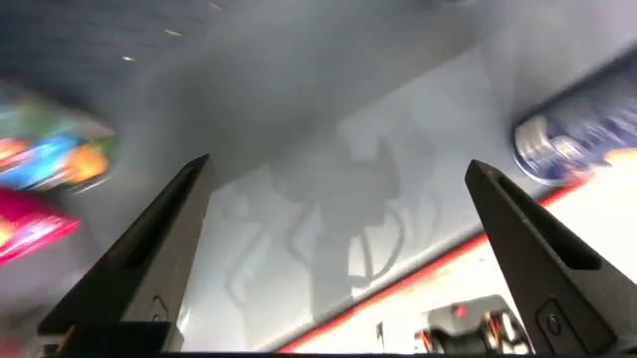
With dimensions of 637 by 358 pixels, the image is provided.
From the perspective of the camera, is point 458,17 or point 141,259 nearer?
point 141,259

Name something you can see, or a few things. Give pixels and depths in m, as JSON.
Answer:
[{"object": "blue can", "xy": [578, 139], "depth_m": 0.200}, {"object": "colourful can", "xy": [55, 158], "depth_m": 0.250}]

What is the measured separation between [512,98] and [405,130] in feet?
0.31

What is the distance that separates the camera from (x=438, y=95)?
28.9 centimetres

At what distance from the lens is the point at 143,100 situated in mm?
319

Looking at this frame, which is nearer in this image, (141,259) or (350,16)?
(141,259)

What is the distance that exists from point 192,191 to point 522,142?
10.09 inches

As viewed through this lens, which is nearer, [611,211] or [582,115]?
[582,115]

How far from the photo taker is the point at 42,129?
0.23m

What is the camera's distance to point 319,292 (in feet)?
0.88

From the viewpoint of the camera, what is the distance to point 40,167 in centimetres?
24.6

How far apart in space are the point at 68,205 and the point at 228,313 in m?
0.18

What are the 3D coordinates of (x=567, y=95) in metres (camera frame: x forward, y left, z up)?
(0.210, -0.164, 0.057)

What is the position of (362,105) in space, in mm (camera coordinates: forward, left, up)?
(295, -42, 71)

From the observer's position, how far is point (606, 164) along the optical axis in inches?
7.82

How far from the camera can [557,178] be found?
24.6 centimetres

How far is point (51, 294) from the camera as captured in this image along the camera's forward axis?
293 mm

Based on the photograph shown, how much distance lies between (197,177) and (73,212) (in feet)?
0.87
